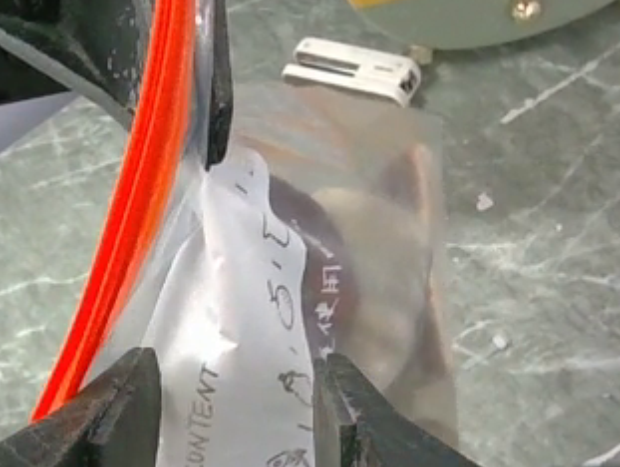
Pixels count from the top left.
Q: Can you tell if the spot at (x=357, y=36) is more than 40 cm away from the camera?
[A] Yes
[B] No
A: [A] Yes
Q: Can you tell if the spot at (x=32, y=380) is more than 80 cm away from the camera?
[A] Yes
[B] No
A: [B] No
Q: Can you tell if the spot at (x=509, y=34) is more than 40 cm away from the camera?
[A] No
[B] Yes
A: [B] Yes
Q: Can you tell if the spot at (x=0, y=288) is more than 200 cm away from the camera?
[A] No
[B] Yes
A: [A] No
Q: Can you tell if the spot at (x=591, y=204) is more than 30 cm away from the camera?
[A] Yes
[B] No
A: [A] Yes
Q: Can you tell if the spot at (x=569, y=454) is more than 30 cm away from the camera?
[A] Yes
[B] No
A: [A] Yes
